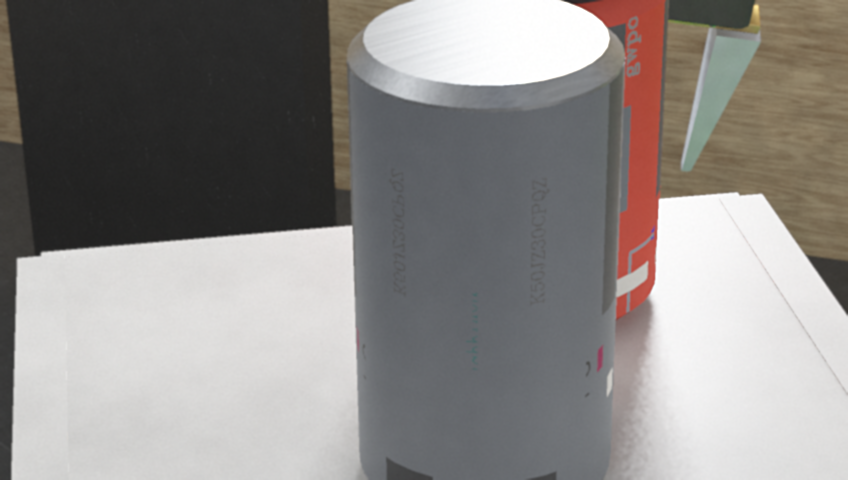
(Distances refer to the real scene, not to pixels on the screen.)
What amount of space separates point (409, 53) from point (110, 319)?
177 mm

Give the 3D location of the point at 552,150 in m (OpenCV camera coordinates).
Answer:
(0.029, -0.020, 0.461)

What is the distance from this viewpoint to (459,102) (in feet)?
1.489

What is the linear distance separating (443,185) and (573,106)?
3.5 centimetres

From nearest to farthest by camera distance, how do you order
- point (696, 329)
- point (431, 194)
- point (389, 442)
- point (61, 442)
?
point (431, 194) → point (389, 442) → point (61, 442) → point (696, 329)

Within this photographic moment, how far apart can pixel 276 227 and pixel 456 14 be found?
2.193 metres

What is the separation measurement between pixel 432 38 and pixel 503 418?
0.306ft

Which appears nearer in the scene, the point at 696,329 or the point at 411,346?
the point at 411,346

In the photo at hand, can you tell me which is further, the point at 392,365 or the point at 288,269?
the point at 288,269

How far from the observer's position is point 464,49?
0.473 m

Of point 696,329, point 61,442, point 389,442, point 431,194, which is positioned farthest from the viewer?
point 696,329

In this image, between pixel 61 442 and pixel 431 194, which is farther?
pixel 61 442

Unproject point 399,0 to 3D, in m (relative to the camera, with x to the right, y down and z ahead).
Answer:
(-0.041, -0.397, 3.363)

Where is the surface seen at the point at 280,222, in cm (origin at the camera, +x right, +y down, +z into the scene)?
(-18.9, -2.3, 266.5)

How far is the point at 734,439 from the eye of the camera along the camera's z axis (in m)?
0.547

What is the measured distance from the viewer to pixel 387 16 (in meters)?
0.492

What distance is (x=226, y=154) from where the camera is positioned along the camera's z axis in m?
2.713

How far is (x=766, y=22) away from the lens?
10.407 feet

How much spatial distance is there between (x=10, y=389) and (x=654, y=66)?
8.301 feet

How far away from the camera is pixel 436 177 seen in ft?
1.520

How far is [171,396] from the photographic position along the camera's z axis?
569 mm

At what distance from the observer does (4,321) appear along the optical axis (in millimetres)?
3168

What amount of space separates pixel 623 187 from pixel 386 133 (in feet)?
0.413
